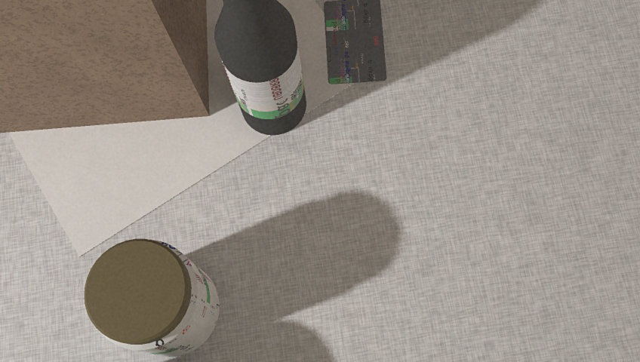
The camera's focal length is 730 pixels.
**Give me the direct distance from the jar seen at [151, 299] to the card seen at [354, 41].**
around 31.4 centimeters

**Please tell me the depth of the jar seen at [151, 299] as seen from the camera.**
around 50.8 centimeters

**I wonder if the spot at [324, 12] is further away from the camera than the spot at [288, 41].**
yes

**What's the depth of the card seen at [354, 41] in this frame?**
around 68.4 centimeters

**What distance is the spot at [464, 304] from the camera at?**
around 61.3 centimeters

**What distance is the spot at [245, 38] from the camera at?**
around 50.5 centimeters

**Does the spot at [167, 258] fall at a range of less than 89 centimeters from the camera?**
yes

